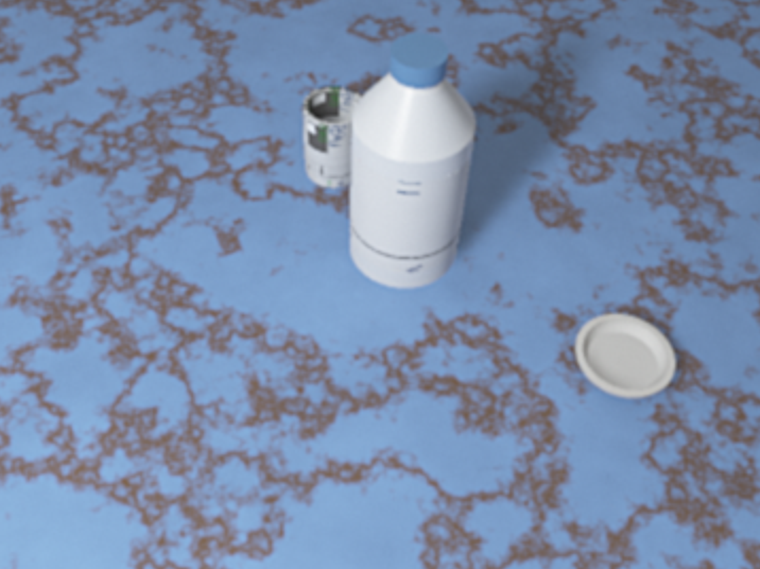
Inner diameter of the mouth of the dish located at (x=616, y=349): 0.048m
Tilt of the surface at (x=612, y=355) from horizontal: 0 degrees
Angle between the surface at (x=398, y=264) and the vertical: 0 degrees
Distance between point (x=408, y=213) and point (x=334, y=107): 0.132m
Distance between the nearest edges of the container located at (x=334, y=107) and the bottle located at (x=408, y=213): 0.030m
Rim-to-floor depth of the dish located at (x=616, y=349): 0.007m
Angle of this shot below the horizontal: 52 degrees
